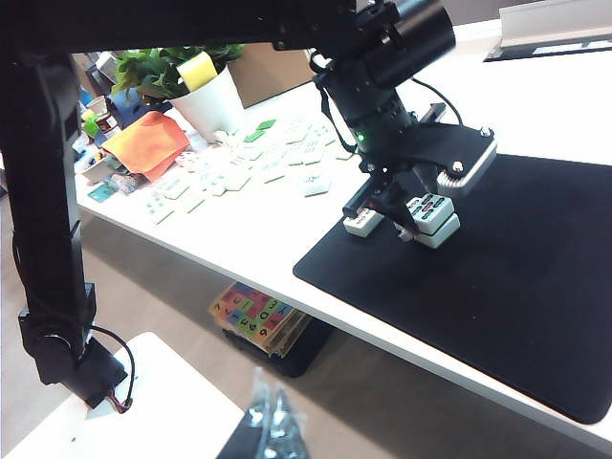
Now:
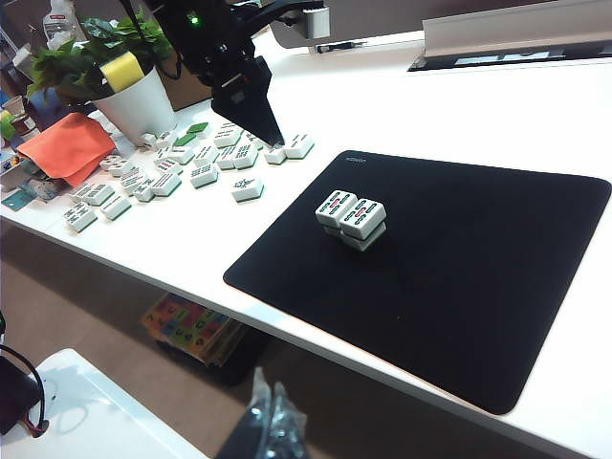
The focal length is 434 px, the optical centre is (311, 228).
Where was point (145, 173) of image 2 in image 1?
[218, 169]
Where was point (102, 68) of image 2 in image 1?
[179, 68]
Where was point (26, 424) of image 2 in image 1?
[112, 400]
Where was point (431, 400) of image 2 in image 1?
[508, 403]
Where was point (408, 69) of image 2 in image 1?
[484, 59]
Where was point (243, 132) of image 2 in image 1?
[310, 128]
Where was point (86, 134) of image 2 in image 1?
[163, 131]
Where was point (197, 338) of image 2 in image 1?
[261, 328]
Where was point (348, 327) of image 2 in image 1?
[418, 324]
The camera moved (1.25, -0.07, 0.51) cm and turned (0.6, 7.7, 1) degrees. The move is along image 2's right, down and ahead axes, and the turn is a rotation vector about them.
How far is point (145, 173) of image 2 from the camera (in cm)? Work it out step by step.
Same point in image 1: (218, 169)
Lens distortion: small
Corrected for the turn = (218, 169) rotated by (-0.6, -7.7, -1) degrees = (154, 174)
Shift in x = 154 - 145 = 9 px, too small to triangulate
Estimated depth ≈ 85.7 cm
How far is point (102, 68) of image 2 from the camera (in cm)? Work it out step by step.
Same point in image 1: (179, 68)
Lens distortion: small
Corrected for the turn = (179, 68) rotated by (-0.6, -7.7, -1) degrees = (110, 68)
Shift in x = 110 - 102 = 8 px, too small to triangulate
Estimated depth ≈ 85.4 cm
